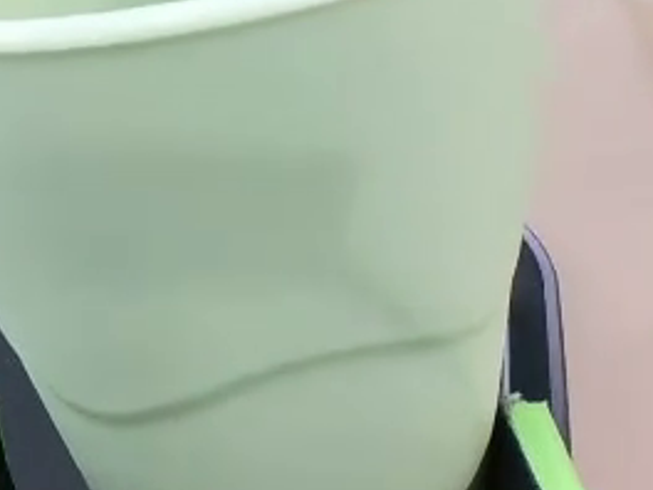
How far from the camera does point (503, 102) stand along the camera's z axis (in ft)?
0.27

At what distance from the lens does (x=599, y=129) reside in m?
0.35

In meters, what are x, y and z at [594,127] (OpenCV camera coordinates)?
(0.111, -0.047, 0.357)

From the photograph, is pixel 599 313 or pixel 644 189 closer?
pixel 599 313

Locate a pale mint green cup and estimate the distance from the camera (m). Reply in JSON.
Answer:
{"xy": [231, 303], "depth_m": 0.083}

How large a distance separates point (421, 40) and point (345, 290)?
25 mm

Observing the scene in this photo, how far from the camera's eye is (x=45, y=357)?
9.7 cm

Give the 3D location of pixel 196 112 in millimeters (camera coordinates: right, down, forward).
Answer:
(-10, -10, 69)

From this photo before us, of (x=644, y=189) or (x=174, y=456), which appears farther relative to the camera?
(x=644, y=189)

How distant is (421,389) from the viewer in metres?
0.10

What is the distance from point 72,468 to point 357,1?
19.5 cm

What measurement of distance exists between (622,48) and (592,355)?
0.21m

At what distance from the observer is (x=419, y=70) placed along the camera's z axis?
0.07 meters

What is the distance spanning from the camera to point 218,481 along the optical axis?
0.340ft

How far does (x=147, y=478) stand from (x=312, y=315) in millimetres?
37

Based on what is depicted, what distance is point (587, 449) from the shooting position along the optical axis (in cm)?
23.0

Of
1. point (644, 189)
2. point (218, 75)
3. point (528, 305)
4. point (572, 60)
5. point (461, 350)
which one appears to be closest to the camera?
point (218, 75)

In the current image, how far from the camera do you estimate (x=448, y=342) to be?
9.7 centimetres
